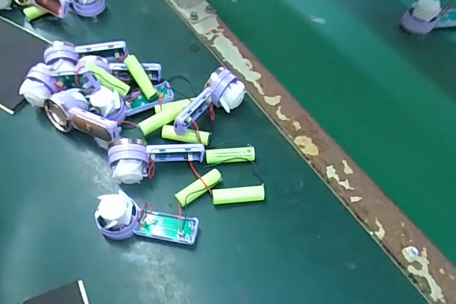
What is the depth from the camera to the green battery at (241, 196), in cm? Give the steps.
Edge pixels: (211, 197), (265, 192)
Physical size parallel to the image plane ≈ 5.2 cm
Size in pixels = √((265 - 211)² + (197 - 192)²) = 54 px
Focal length ≈ 370 px
Distance from the camera = focal length × physical size / size in pixels = 370 × 5.2 / 54 = 35.6 cm
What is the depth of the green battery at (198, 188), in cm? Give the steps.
Edge pixels: (177, 201), (221, 174)
Physical size parallel to the image plane ≈ 5.1 cm
Size in pixels = √((221 - 177)² + (201 - 174)²) = 52 px
Distance from the camera = focal length × physical size / size in pixels = 370 × 5.1 / 52 = 36.3 cm
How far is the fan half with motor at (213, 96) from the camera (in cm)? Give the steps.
Edge pixels: (230, 70), (177, 134)
Physical size parallel to the image plane ≈ 8.7 cm
Size in pixels = √((230 - 177)² + (134 - 70)²) = 83 px
Distance from the camera = focal length × physical size / size in pixels = 370 × 8.7 / 83 = 38.8 cm
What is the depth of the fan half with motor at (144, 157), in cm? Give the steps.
Edge pixels: (107, 154), (202, 162)
Physical size parallel to the image plane ≈ 9.6 cm
Size in pixels = √((202 - 107)² + (162 - 154)²) = 95 px
Distance from the camera = focal length × physical size / size in pixels = 370 × 9.6 / 95 = 37.4 cm
